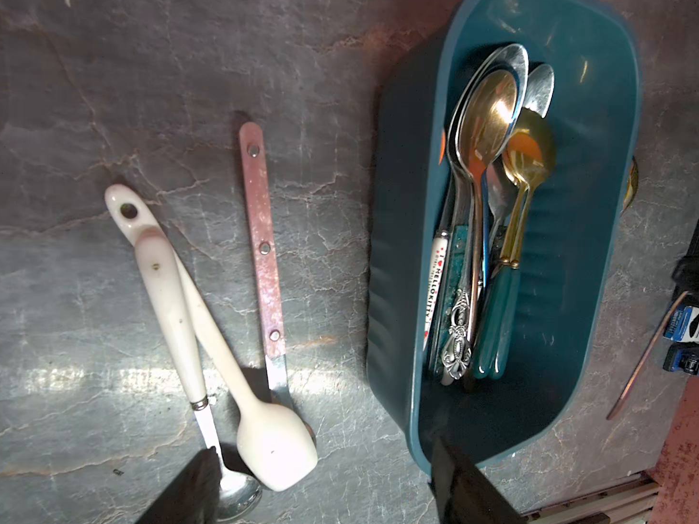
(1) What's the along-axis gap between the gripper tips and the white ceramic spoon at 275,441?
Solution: 2.3 inches
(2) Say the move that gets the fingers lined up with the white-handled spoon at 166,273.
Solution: left: 2.9 inches; up: 1.0 inches
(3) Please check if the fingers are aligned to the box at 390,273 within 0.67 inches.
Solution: no
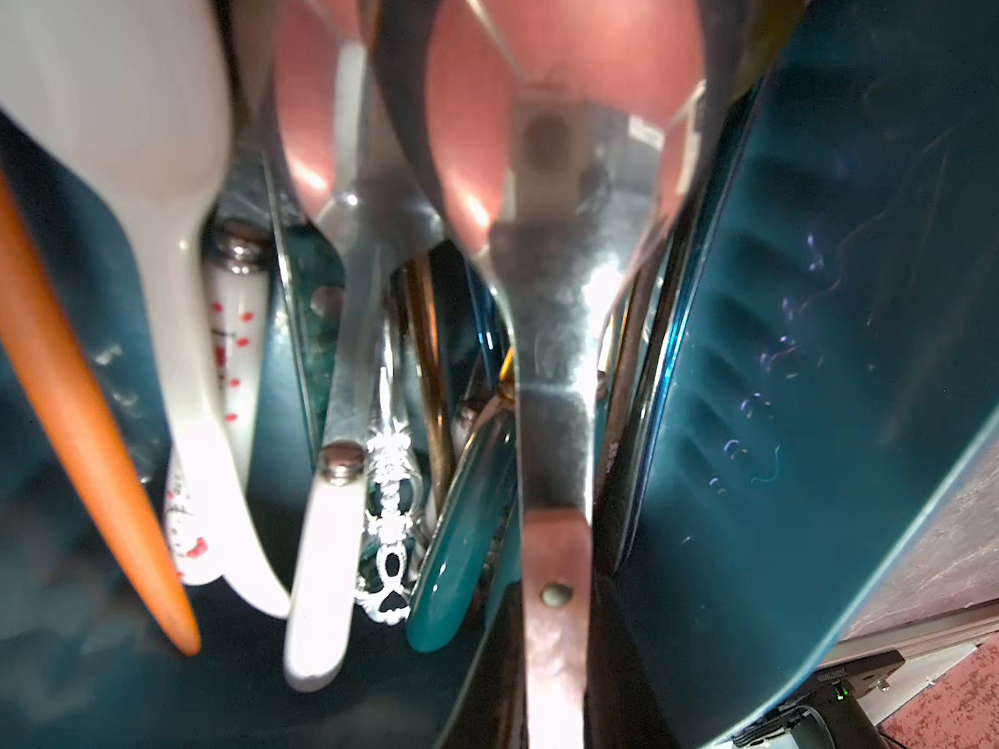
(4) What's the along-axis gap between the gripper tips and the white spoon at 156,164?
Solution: 0.3 inches
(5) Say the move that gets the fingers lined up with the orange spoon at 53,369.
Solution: left: 3.3 inches; up: 2.1 inches
